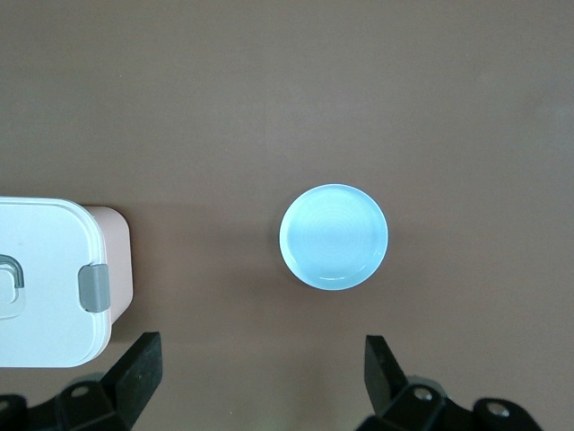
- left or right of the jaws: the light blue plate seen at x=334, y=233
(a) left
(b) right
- (b)
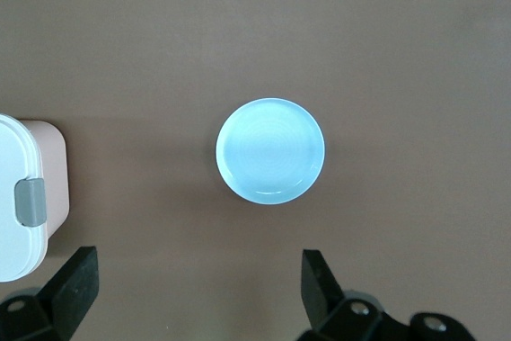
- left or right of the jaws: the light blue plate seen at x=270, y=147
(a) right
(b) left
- (a)
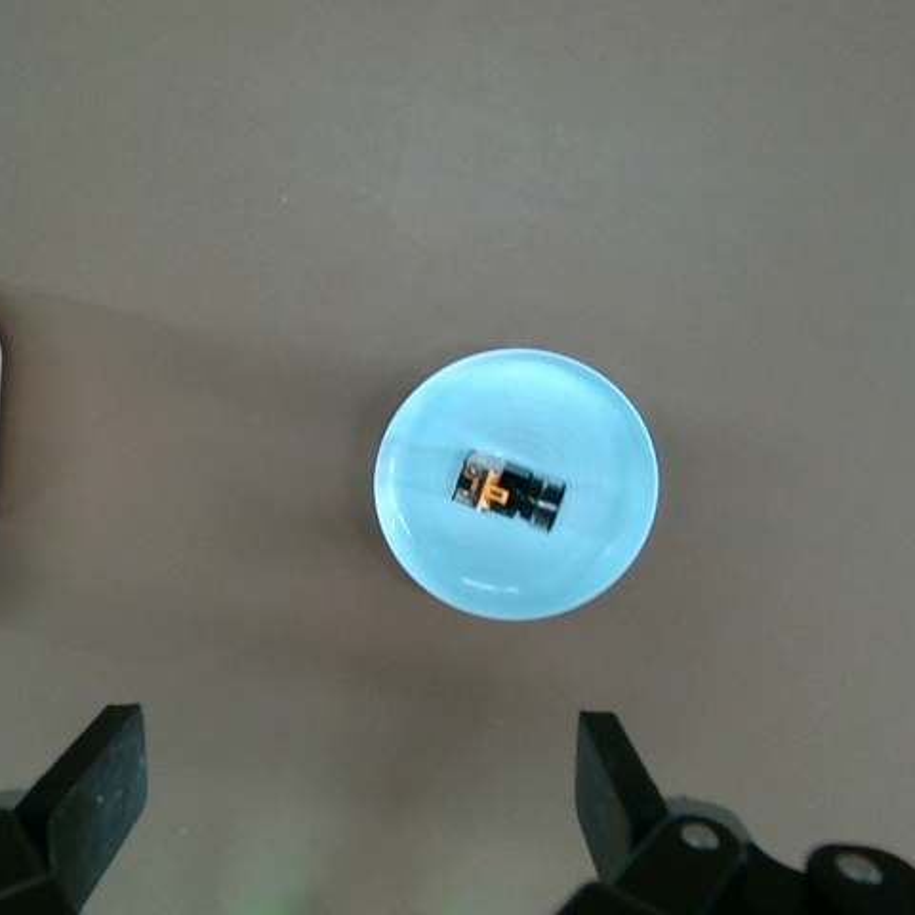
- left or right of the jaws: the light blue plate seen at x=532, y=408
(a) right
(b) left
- (a)
